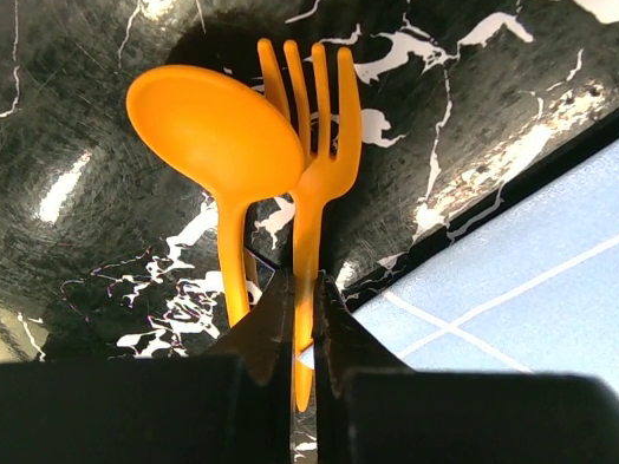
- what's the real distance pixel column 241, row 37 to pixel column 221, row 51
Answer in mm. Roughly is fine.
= 6
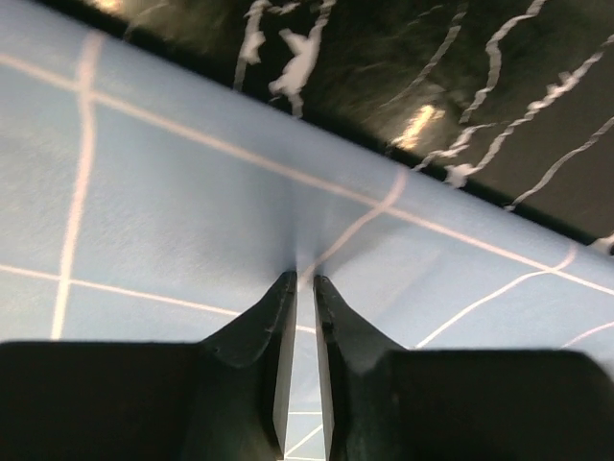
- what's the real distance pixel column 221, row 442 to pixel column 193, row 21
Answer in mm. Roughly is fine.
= 87
